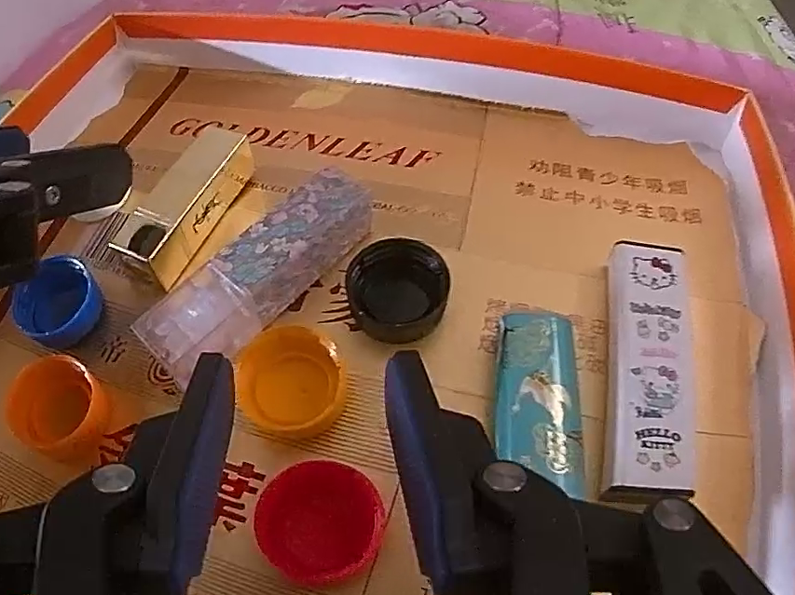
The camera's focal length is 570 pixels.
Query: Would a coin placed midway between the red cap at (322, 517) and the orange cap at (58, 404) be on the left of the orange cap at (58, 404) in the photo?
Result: no
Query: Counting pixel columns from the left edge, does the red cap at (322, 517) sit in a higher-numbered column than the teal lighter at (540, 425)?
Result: no
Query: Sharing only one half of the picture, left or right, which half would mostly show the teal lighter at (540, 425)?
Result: right
